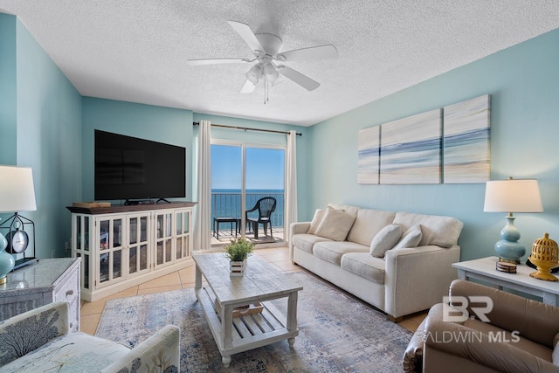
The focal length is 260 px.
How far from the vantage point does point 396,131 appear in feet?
11.3

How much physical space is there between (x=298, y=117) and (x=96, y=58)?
10.2 feet

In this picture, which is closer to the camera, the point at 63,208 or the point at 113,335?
the point at 113,335

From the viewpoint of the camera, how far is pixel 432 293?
8.13 ft

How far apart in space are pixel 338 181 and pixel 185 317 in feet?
10.7

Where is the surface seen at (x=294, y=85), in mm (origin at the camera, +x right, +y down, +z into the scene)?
(193, -1278, 3230)

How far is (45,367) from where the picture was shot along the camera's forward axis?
39.6 inches

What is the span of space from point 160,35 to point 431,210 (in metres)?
3.35

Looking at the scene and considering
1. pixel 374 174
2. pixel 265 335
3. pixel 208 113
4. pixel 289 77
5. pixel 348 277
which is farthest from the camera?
pixel 208 113

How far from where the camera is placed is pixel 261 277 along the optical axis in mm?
2113

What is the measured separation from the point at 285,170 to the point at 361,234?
7.74 feet

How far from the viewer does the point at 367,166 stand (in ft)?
12.8

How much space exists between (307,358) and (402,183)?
7.98ft

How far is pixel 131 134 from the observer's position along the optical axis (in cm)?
397

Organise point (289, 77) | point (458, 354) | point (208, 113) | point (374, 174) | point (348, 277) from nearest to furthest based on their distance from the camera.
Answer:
point (458, 354)
point (289, 77)
point (348, 277)
point (374, 174)
point (208, 113)

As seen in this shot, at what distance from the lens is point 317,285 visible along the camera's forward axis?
3230 millimetres

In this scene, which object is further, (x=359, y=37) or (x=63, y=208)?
(x=63, y=208)

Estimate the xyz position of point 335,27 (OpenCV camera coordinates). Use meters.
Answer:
(0.45, -1.27, 2.05)

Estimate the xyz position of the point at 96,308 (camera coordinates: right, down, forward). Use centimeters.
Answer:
(-183, 122, 256)

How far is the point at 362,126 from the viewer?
13.3 ft

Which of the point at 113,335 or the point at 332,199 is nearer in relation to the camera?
the point at 113,335

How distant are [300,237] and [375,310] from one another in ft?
4.91

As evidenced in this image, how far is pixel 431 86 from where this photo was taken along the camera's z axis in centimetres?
303
